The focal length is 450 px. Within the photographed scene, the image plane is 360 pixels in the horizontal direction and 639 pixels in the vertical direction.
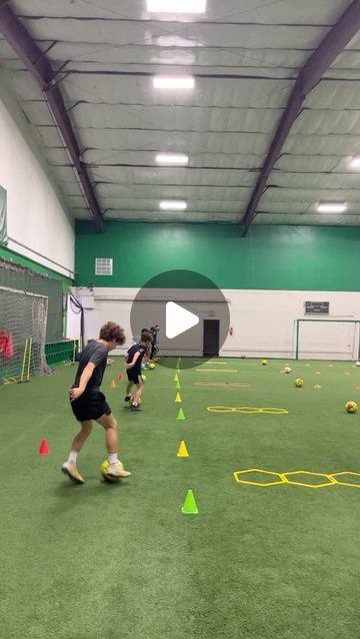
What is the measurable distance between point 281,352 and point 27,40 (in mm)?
17757

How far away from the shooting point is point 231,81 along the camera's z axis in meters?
13.2

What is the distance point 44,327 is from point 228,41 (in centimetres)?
992

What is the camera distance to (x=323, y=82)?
43.1ft

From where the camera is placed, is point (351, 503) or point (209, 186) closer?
point (351, 503)

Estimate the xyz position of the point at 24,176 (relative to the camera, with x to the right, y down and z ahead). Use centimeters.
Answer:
(-519, -479, 1491)

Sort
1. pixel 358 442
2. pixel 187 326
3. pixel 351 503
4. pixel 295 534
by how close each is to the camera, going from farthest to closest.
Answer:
1. pixel 187 326
2. pixel 358 442
3. pixel 351 503
4. pixel 295 534

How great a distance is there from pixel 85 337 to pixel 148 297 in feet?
12.8

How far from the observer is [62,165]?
58.9 ft

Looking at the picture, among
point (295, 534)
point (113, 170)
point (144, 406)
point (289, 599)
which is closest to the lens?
point (289, 599)

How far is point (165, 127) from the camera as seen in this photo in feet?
50.9

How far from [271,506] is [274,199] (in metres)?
18.7

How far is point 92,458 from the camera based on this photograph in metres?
5.44

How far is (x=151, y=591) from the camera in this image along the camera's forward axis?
8.91 ft

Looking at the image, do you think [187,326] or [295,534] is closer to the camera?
[295,534]

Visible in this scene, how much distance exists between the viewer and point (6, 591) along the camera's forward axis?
269 centimetres

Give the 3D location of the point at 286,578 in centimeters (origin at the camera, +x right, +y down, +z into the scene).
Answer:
(69, 168, 289)

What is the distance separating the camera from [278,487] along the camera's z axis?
4566 mm

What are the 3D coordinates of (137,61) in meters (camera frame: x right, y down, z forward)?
(-1.18, -7.16, 12.38)

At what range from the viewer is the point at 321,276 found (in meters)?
23.7

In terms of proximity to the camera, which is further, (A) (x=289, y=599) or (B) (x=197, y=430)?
(B) (x=197, y=430)

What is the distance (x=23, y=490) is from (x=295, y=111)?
13.3 meters

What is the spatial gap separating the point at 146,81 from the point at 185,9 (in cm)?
301
